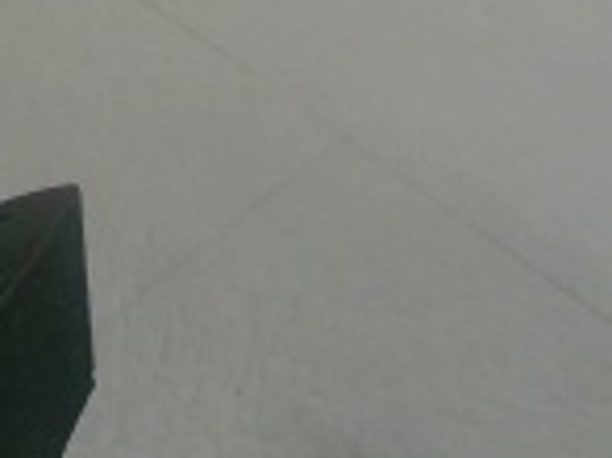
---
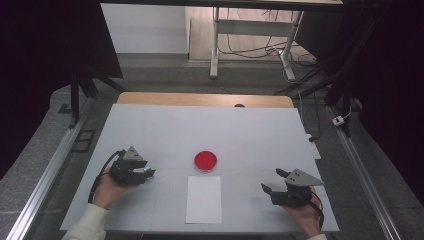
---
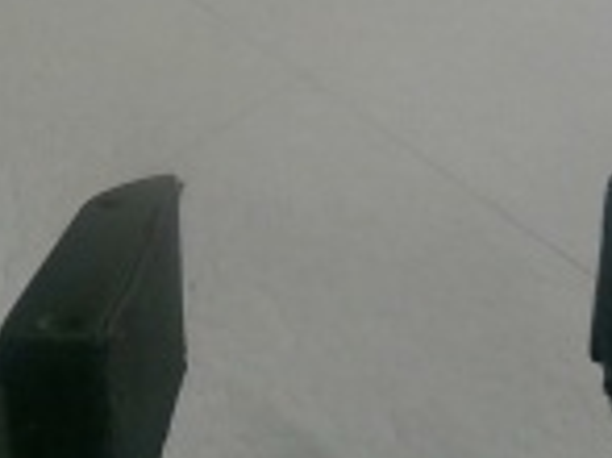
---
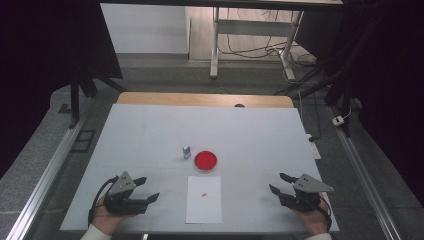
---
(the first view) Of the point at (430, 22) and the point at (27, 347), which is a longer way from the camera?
The point at (430, 22) sits farther back.
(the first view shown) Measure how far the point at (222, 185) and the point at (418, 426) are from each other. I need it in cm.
Just about 6.1 cm.
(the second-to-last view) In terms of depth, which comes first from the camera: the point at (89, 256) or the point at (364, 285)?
The point at (89, 256) is nearer.
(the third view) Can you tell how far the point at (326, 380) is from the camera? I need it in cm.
15.3 cm, roughly.
